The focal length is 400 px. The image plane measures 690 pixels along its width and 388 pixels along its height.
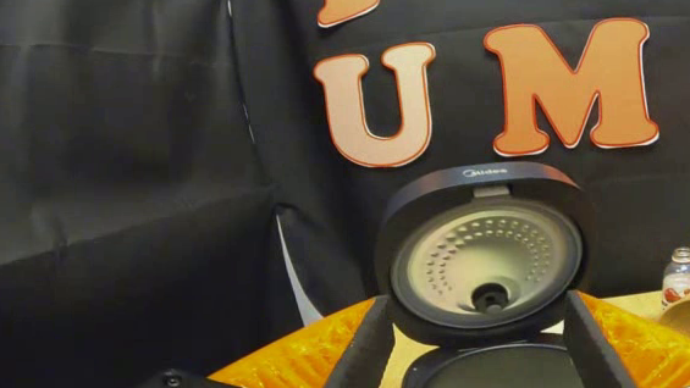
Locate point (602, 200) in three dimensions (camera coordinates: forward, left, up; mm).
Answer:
(700, -539, -31)

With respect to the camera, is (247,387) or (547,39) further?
(547,39)

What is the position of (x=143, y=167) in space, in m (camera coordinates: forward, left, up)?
(0.780, 0.454, 0.046)

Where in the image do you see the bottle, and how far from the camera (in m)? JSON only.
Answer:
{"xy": [679, 276], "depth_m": 0.454}

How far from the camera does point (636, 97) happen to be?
0.603 m

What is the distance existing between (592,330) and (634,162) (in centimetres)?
75.7

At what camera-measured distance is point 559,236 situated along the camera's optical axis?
0.346 m

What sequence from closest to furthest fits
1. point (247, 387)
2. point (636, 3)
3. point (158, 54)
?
point (247, 387), point (636, 3), point (158, 54)

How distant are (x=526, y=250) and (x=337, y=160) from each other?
2.271 feet

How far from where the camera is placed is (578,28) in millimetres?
619

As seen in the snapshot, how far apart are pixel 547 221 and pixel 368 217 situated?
676 mm

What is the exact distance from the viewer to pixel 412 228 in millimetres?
356

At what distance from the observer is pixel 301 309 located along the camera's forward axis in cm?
118.3

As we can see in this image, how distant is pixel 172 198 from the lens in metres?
0.838

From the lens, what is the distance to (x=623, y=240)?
27.43 inches

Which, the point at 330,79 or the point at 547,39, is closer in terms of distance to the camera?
the point at 547,39

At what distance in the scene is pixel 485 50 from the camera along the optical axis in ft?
2.389

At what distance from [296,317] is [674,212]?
1.086 m
